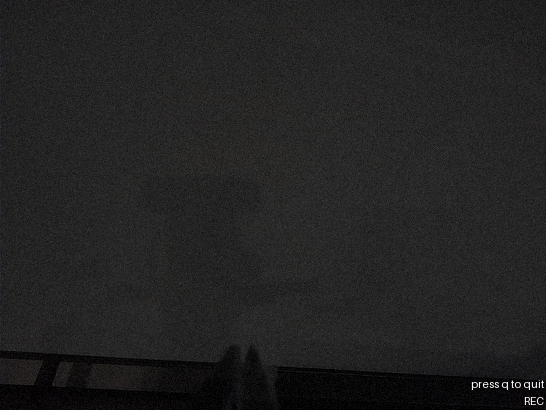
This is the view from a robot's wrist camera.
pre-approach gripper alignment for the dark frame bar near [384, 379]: Right 11cm; down 27cm
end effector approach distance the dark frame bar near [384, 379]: 20cm
